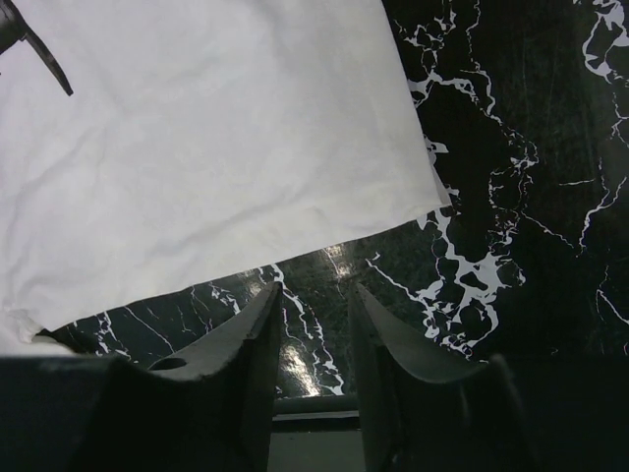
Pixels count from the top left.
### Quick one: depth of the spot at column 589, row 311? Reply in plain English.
The spot at column 589, row 311 is at a depth of 0.231 m.

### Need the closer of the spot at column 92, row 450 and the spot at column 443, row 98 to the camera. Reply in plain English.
Between the spot at column 92, row 450 and the spot at column 443, row 98, the lens is nearest to the spot at column 92, row 450.

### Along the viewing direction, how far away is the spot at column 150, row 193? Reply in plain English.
From the lens, the spot at column 150, row 193 is about 0.272 m away.

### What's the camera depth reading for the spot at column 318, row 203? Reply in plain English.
The estimated depth of the spot at column 318, row 203 from the camera is 0.241 m.

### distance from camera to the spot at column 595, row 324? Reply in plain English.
Looking through the camera, the spot at column 595, row 324 is about 0.234 m away.

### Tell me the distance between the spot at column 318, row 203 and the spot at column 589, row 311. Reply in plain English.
The estimated distance from the spot at column 589, row 311 to the spot at column 318, row 203 is 0.177 m.

